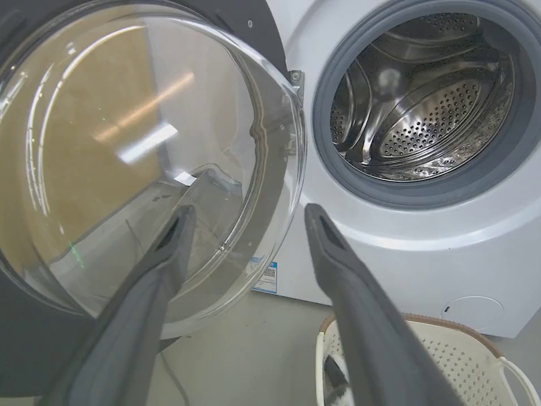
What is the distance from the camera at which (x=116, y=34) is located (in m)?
0.19

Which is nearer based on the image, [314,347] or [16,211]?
[16,211]

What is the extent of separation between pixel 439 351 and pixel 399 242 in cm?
21.3

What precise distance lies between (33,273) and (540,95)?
617mm

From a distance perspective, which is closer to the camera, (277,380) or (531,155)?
(531,155)

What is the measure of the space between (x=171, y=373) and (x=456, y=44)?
3.231ft

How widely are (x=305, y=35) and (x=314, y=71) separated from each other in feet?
0.18

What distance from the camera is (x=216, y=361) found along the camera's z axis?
0.59 m

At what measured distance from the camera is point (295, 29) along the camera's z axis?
15.48 inches

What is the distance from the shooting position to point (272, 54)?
34.4 centimetres

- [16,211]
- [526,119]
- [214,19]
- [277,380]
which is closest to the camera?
[16,211]

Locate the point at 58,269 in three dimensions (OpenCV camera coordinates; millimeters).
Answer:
(-155, 49, 192)

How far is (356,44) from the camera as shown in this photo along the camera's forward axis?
0.40m

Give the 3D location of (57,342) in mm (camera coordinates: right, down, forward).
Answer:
(-179, 118, 219)

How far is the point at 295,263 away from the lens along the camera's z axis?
2.062 feet

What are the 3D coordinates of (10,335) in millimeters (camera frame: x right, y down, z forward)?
(-195, 101, 191)

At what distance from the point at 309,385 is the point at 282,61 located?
1.916 feet

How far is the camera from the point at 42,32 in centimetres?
16.1

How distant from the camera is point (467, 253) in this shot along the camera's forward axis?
0.52m

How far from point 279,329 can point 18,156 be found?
0.62 metres

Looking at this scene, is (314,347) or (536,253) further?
(314,347)

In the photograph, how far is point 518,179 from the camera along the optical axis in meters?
0.45

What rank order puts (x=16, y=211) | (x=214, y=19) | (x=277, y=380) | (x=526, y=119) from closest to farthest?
(x=16, y=211), (x=214, y=19), (x=526, y=119), (x=277, y=380)
